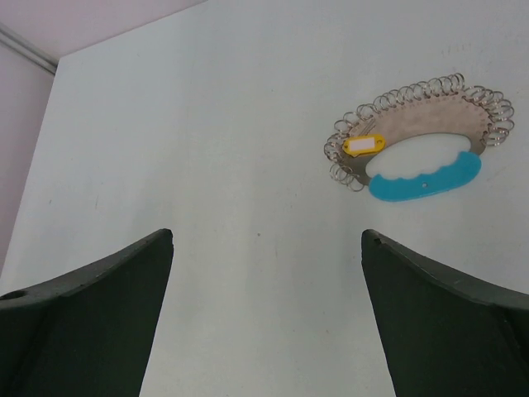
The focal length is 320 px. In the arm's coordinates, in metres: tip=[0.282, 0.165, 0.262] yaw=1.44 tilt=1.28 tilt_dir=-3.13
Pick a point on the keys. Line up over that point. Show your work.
Keys: pixel (354, 146)
Going straight down, the gripper lands at: (366, 284)
Gap right in the picture ~ 0.005 m, ignoring height (the point only appears left of the landing spot because of the viewpoint)
Gap up in the picture ~ 0.163 m
Picture right, in the arm's axes = (cos(yaw), sin(yaw)) = (cos(1.44), sin(1.44)) = (0.130, 0.991)
Picture up, in the arm's axes = (-sin(yaw), cos(yaw)) = (-0.991, 0.130)
Move = gap right * picture right + gap up * picture up = 0.005 * (0.130, 0.991) + 0.163 * (-0.991, 0.130) = (-0.161, 0.026) m
Goal = tip + move = (0.282, 0.165) + (-0.161, 0.026) = (0.121, 0.191) m
Distance to move = sqrt((-0.161)**2 + 0.026**2) = 0.163 m
Lined up already (within 0.02 m)? 0.163 >= 0.02, so no
